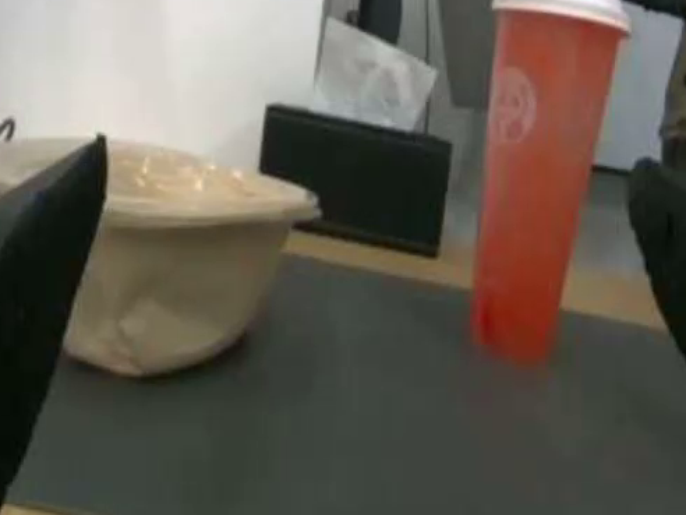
more remote of point (173, 430) and point (356, 46)	Point (356, 46).
range point (545, 198) to point (173, 430)	10.3 inches.
depth to point (367, 53)	28.7 inches.
point (545, 198) vs point (456, 17) closest	Point (545, 198).
viewer distance to point (265, 307)	18.1 inches.
estimated depth of point (469, 155)	110.7 inches.
spatial distance point (356, 46) to point (469, 155)	84.5 inches.
